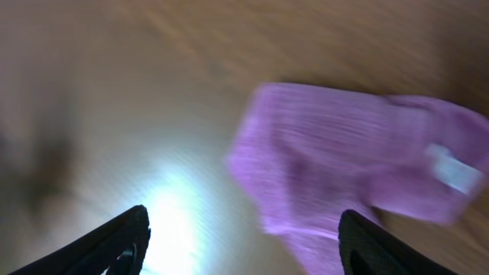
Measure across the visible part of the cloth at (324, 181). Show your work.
True size: about 20.2 cm
Endpoints: (231, 172), (475, 196)
Size in the image = sqrt((475 - 231)^2 + (196 - 172)^2) = 245 px
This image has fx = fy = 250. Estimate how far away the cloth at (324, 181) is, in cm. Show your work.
Distance = focal length * true size / size in the image = 250 * 20.2 / 245 = 20.6 cm
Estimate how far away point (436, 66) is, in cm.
20.9
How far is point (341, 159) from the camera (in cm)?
21.8
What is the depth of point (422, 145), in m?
0.207
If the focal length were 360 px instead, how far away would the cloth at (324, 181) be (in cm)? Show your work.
Distance = focal length * true size / size in the image = 360 * 20.2 / 245 = 29.7 cm
